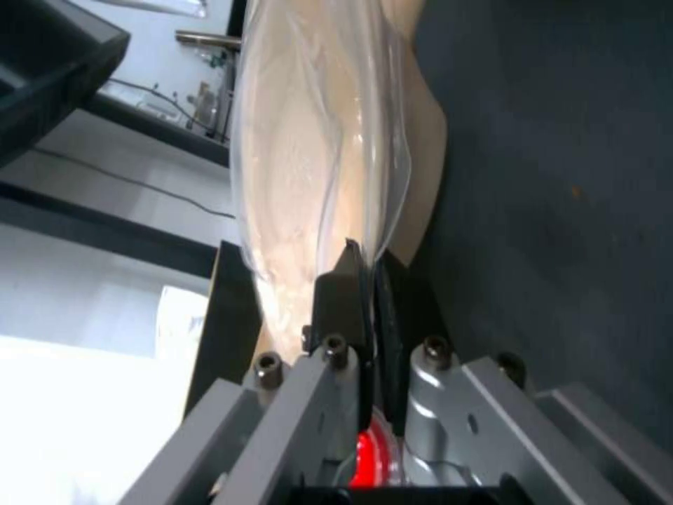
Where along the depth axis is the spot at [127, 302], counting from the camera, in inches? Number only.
25.8
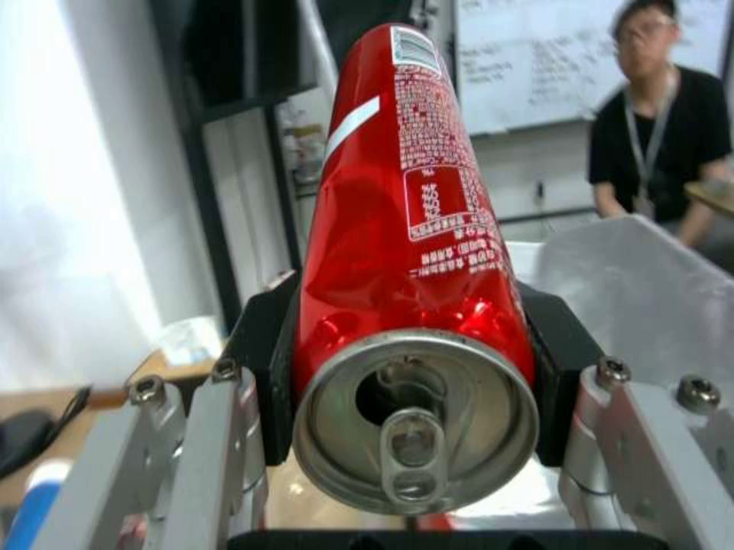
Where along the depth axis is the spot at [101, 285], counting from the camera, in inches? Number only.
28.5
